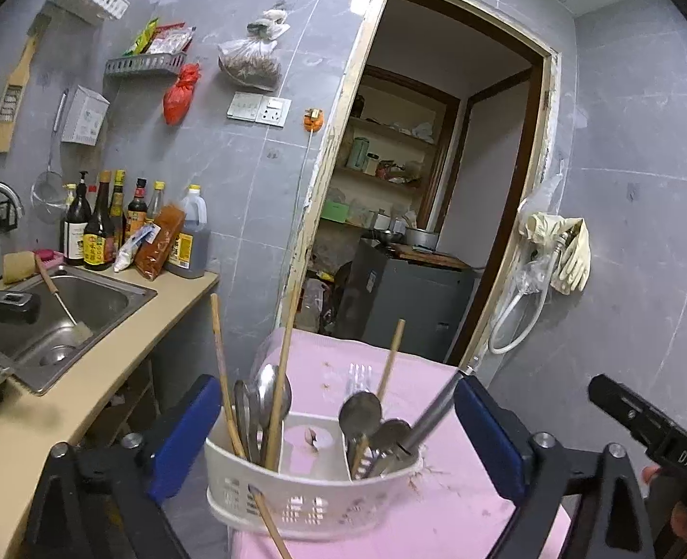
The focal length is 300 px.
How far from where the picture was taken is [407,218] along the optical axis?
6.631ft

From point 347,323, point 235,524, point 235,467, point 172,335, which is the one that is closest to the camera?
point 235,467

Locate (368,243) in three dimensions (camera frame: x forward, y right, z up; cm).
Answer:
(153.9, 13.2, 18.6)

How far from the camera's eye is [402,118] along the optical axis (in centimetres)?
198.3

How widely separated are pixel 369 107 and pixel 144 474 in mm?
2325

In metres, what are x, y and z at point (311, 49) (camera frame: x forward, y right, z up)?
(0.674, -0.088, 0.673)

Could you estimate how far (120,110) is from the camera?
25.09 inches

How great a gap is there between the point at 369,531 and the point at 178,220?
76.2 cm

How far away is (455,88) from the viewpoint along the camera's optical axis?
177.8 centimetres

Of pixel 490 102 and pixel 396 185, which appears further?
pixel 396 185

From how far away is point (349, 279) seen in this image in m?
1.729

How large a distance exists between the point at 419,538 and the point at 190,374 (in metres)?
0.928

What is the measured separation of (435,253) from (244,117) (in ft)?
3.597

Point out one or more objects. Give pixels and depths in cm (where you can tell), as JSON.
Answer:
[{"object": "steel sink", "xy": [54, 316]}, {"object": "white slotted utensil caddy", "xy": [310, 495], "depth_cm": 18.4}, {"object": "open doorway", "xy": [430, 200], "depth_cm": 202.5}, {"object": "counter", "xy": [117, 374], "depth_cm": 32.5}, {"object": "pink cloth-covered table", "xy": [440, 538], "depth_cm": 23.4}]

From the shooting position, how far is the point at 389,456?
0.740ft

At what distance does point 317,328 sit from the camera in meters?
1.860

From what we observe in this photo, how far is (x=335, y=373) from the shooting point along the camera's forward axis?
523 millimetres

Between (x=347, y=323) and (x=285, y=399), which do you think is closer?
(x=285, y=399)
